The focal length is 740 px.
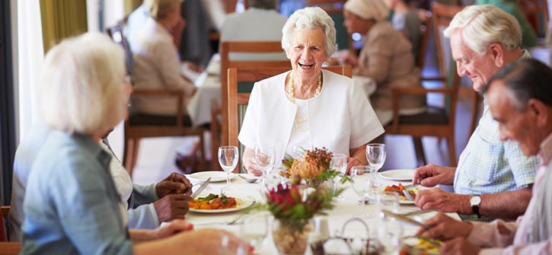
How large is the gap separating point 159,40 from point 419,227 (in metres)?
3.55

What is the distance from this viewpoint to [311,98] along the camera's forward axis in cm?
308

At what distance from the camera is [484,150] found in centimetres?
239

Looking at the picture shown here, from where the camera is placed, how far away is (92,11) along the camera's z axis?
5.92 metres

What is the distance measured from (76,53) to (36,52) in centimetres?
271

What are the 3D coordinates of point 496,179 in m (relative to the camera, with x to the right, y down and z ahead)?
(0.70, 0.17, 2.36)

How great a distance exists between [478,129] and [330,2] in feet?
17.2

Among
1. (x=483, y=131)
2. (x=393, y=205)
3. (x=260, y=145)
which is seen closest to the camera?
(x=393, y=205)

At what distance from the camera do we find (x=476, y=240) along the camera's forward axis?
2021 millimetres

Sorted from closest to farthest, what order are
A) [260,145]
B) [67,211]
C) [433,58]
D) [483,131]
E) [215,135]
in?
[67,211], [483,131], [260,145], [215,135], [433,58]

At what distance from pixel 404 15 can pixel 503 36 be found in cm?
491

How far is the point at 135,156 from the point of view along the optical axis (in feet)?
18.0

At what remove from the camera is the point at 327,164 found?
2.30 m

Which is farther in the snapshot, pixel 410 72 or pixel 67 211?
pixel 410 72

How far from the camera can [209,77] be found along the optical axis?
5.58 m

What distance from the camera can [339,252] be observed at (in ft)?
5.82

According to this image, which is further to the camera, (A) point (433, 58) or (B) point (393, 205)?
(A) point (433, 58)

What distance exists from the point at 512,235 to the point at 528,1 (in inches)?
289

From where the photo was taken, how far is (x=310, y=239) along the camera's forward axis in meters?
1.82

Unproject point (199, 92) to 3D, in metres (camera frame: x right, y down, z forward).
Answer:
(-0.53, -0.25, 5.18)

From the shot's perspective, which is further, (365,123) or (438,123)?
(438,123)

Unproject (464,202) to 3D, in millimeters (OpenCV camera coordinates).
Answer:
(581, 233, 2285)

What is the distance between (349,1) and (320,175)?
363 centimetres
